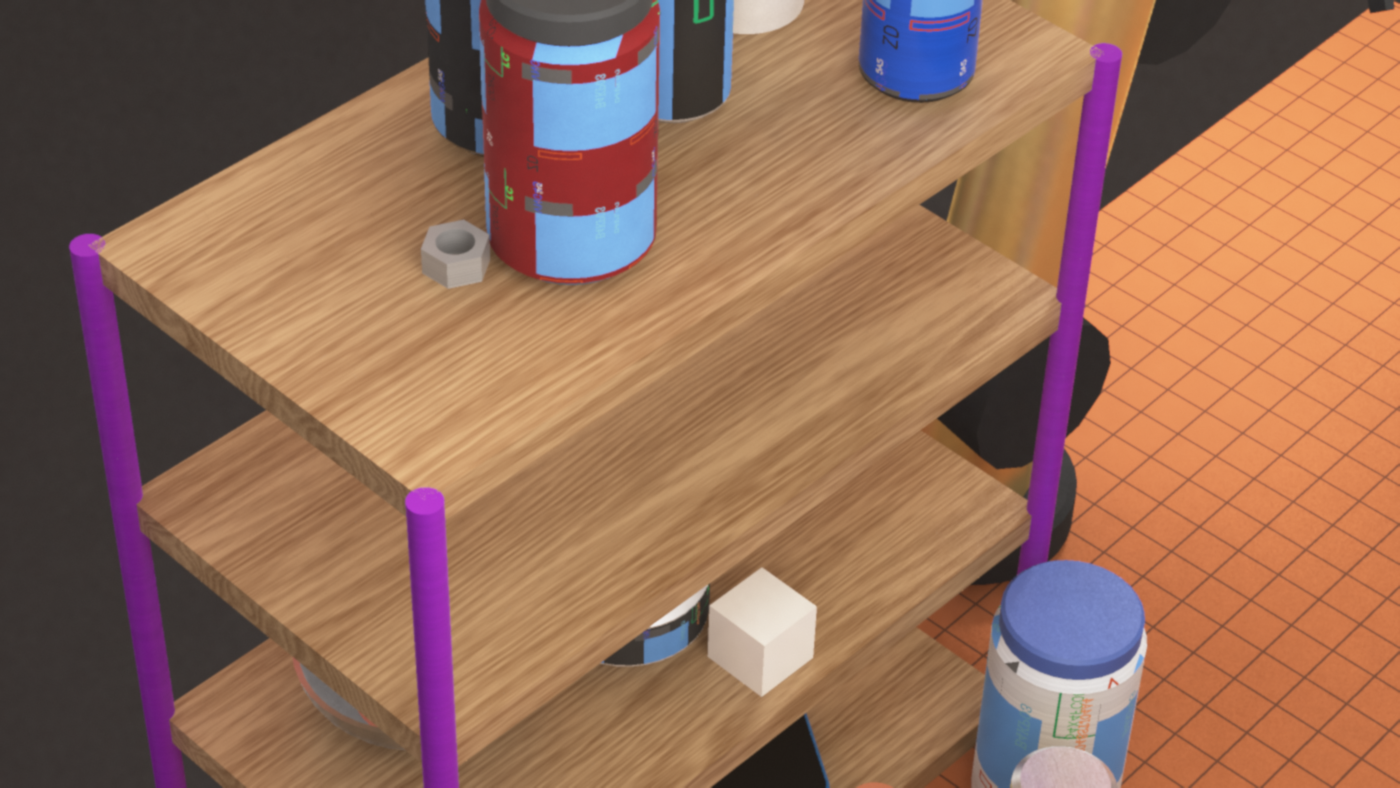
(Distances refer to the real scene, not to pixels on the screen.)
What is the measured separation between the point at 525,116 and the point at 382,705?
0.871ft

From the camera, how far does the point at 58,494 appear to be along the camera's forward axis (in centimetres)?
270.7

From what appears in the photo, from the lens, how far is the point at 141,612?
1381mm

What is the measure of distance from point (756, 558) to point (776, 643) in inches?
3.73

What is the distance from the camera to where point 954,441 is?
66.97 inches

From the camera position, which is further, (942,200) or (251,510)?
(942,200)

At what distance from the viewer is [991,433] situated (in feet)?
5.424

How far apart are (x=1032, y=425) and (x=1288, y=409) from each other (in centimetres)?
26.3

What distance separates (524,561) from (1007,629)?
315 millimetres

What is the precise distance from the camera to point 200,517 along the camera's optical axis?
4.364 ft

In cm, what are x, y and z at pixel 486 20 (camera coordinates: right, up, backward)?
(-8.4, 14.7, -115.9)

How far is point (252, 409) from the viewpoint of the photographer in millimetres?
2796

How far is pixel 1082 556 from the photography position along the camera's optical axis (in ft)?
5.786

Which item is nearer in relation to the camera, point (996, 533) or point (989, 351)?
point (989, 351)

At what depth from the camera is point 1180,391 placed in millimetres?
1873

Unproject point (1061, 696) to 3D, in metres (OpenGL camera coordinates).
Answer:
(0.186, -0.155, -1.512)

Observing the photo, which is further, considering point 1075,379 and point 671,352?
point 1075,379
